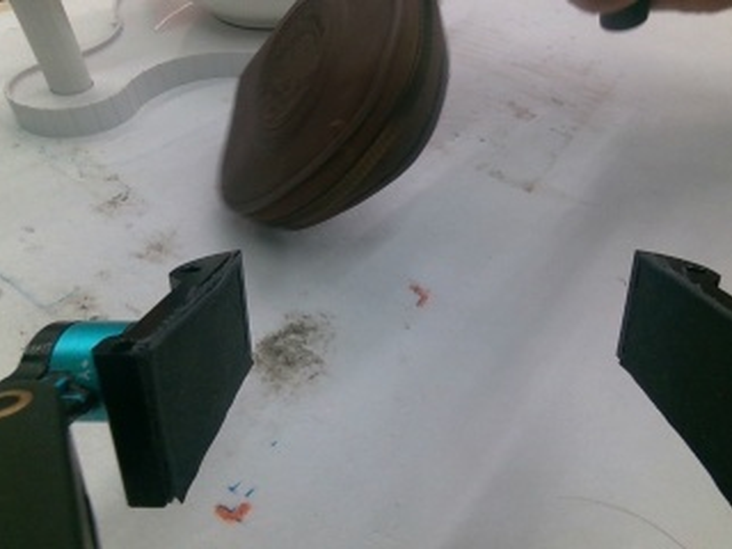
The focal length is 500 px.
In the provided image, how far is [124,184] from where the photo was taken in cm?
23.1

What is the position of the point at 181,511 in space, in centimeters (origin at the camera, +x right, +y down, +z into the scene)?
(-5.0, 6.5, 13.8)

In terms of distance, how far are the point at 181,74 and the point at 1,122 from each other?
9.3cm

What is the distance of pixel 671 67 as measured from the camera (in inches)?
13.90

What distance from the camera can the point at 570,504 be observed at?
142 mm

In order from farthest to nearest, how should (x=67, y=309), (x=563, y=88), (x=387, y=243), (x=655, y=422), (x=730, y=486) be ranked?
(x=563, y=88) > (x=387, y=243) > (x=67, y=309) > (x=655, y=422) > (x=730, y=486)

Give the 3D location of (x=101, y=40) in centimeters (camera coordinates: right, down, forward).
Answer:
(-15.5, -13.8, 29.9)

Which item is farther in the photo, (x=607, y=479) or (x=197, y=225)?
(x=197, y=225)

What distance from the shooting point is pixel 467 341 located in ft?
0.590

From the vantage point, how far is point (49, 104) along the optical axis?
249 mm

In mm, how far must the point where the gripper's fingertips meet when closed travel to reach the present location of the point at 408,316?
74

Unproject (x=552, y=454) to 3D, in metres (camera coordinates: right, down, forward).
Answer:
(0.059, 0.056, 0.152)

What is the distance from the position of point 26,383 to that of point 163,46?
0.281 meters

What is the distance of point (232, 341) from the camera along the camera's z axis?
0.098 m

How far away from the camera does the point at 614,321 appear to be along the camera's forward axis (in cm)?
19.0

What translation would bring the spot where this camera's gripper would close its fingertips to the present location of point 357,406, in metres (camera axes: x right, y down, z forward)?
(-0.018, 0.035, 0.048)

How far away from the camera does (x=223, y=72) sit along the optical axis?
30.0cm

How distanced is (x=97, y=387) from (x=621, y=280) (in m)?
0.197

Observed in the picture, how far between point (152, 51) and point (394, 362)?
0.791 feet

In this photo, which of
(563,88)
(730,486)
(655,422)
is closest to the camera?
(730,486)

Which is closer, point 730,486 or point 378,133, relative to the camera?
point 730,486

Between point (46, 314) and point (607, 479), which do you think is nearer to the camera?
point (607, 479)

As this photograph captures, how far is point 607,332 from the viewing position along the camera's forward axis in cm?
18.6

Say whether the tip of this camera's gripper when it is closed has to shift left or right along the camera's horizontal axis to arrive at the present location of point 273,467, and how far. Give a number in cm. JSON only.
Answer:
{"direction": "left", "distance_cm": 4.3}

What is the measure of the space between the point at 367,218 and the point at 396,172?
0.157ft

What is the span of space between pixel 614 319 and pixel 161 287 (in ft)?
0.575

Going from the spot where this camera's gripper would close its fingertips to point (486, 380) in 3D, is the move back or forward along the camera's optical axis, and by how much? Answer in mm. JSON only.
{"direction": "forward", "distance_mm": 57}
